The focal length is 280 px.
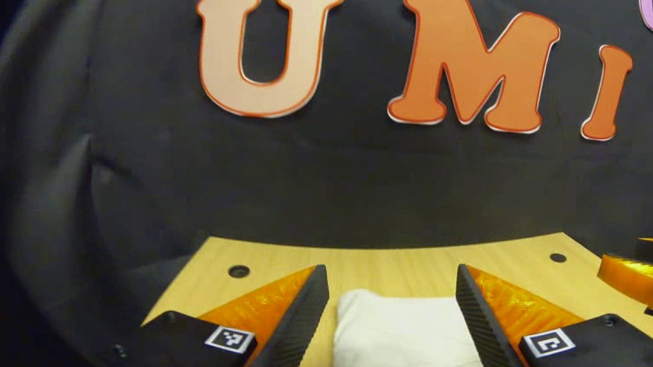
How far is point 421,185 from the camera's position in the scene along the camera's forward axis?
0.592 metres

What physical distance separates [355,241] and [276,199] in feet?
0.755

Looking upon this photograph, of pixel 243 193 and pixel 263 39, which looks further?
pixel 243 193

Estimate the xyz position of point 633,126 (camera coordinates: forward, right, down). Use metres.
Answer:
(0.406, 0.860, -0.153)

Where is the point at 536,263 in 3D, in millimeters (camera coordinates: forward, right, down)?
(576, 547, 275)

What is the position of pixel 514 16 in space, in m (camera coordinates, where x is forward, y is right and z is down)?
(0.365, 0.360, -0.383)

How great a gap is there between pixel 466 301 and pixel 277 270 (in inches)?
23.25

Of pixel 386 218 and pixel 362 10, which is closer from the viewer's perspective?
pixel 362 10

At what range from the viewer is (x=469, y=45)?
410 millimetres

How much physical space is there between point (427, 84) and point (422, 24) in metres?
0.133

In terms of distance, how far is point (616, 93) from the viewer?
1.259ft

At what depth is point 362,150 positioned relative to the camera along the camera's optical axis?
560mm

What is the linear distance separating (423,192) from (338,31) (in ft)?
1.409

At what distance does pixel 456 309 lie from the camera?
1.531 ft

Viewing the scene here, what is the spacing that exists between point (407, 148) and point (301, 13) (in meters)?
0.374

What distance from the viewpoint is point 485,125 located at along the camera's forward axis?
1.656 feet

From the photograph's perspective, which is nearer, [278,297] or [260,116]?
[278,297]

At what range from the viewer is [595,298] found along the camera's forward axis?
0.379 metres

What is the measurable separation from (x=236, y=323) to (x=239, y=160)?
0.529 meters

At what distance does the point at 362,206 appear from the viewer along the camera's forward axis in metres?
0.639

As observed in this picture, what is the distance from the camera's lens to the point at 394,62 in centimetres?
45.6
